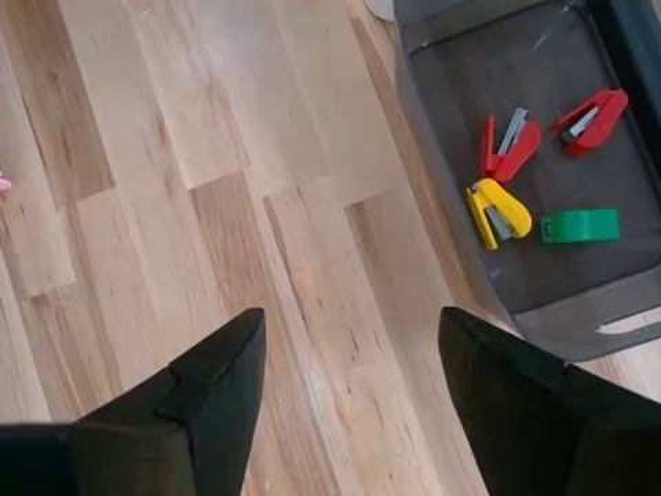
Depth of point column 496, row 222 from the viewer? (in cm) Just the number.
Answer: 25.4
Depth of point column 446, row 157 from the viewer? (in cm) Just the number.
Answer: 27.4
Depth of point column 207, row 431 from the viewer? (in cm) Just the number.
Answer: 6.5
